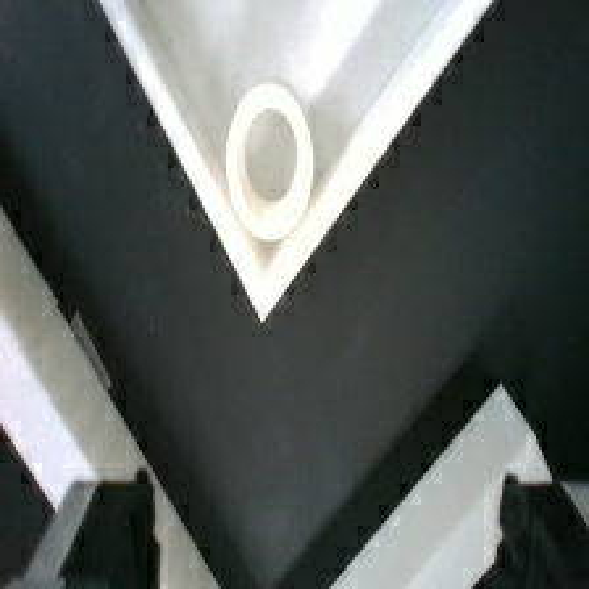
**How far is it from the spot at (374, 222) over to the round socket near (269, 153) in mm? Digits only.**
53

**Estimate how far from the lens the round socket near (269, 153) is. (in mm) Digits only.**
195

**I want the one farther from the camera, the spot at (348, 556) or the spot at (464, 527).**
spot at (348, 556)

